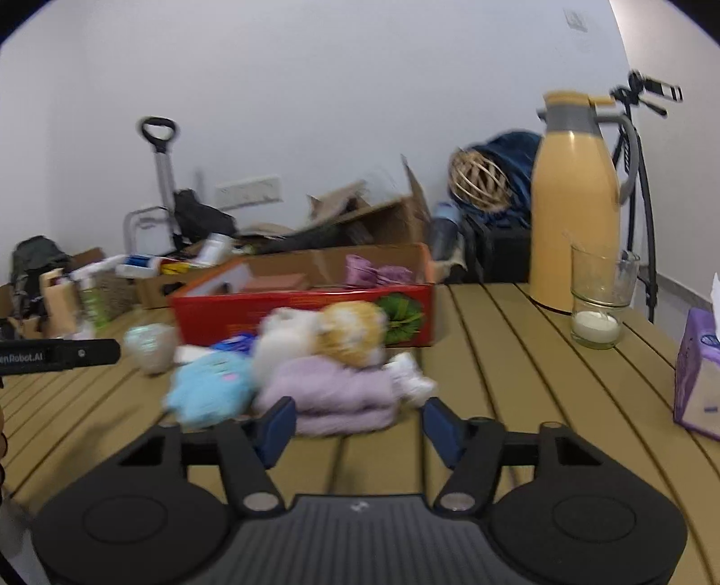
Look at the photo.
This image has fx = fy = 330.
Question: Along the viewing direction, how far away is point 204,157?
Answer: 104 cm

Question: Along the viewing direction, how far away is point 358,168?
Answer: 101 cm

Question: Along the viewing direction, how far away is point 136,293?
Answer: 66 cm

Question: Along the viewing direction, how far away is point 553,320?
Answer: 39 cm

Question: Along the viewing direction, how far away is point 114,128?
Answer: 98 cm

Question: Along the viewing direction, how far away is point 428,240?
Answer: 69 cm

